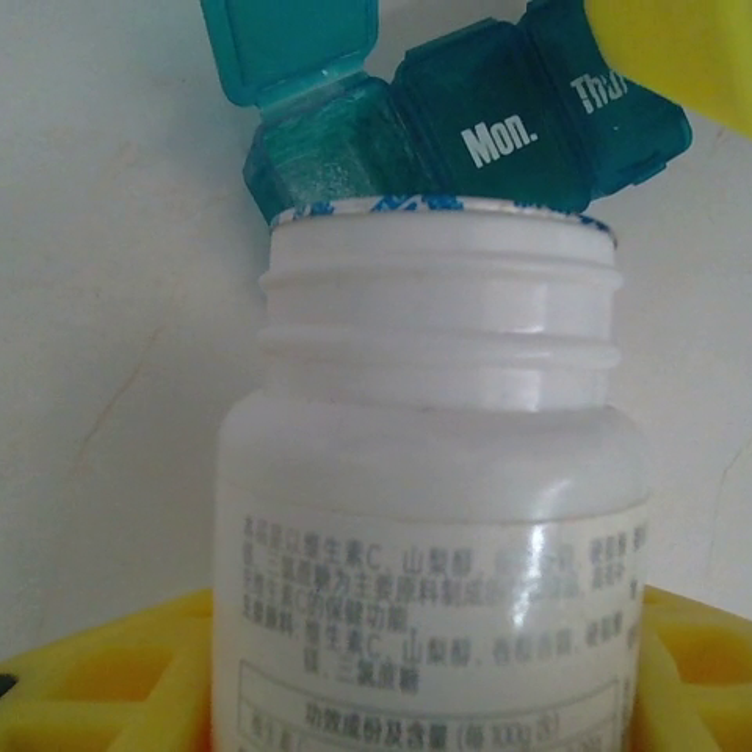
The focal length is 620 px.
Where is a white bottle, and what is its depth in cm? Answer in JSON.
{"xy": [430, 494], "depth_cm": 5.2}
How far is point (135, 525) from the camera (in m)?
0.111
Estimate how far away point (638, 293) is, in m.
0.151
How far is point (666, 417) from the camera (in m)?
0.155
